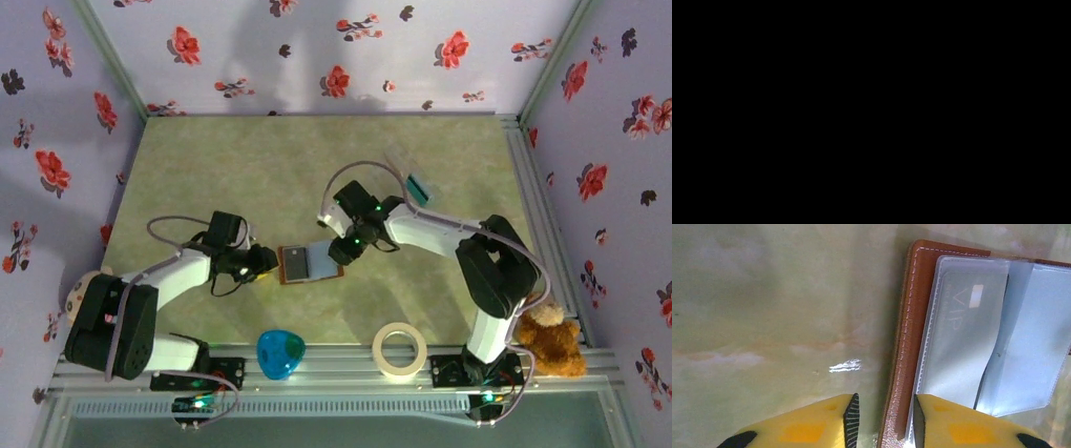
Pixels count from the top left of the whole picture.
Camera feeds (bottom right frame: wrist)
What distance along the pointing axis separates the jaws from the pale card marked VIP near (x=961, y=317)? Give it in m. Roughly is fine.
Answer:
0.03
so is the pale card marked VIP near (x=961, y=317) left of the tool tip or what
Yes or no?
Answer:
No.
